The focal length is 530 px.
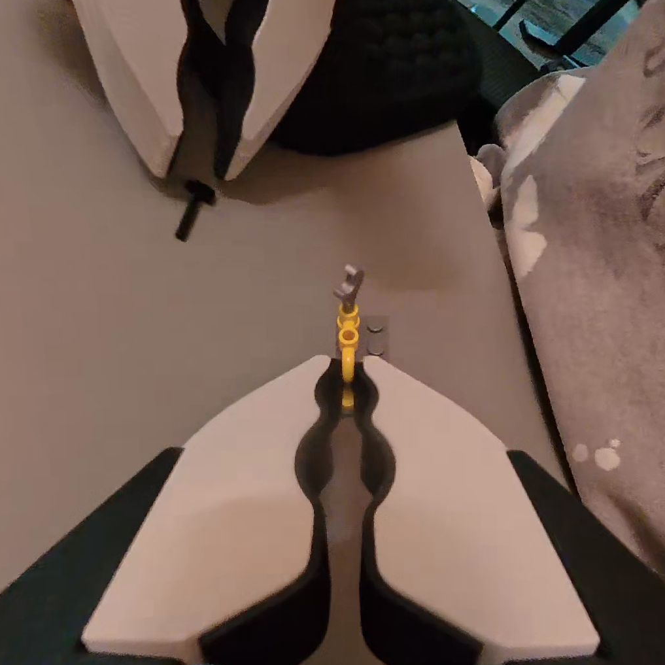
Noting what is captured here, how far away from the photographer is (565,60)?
97.18 inches

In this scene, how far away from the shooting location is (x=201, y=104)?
0.210 meters

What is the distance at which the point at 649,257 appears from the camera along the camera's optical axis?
0.719 feet

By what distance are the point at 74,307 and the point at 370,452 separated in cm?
10.1

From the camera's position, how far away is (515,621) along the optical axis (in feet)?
0.200

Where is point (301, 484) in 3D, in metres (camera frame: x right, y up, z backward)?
(-0.005, -0.026, -0.086)

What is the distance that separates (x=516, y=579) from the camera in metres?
0.067

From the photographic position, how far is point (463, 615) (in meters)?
0.062

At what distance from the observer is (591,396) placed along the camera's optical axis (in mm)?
224

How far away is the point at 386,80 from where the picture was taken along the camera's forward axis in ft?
0.818

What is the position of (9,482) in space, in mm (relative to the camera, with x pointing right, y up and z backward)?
(-78, -37, -128)

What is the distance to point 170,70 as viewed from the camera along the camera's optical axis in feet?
0.499

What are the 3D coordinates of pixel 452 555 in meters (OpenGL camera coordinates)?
(0.017, -0.032, -0.071)
